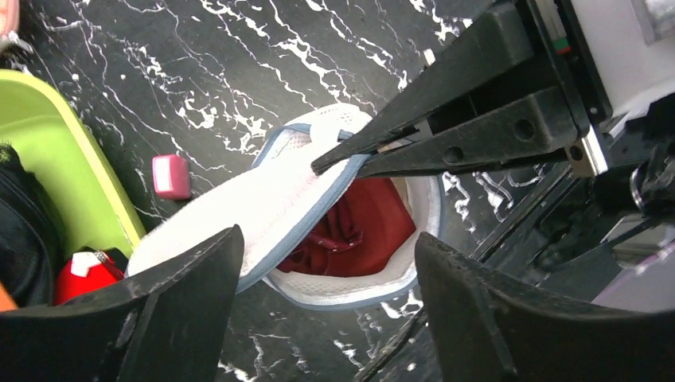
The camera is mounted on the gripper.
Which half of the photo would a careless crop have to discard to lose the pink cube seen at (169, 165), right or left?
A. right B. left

B

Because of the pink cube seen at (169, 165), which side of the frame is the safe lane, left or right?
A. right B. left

A

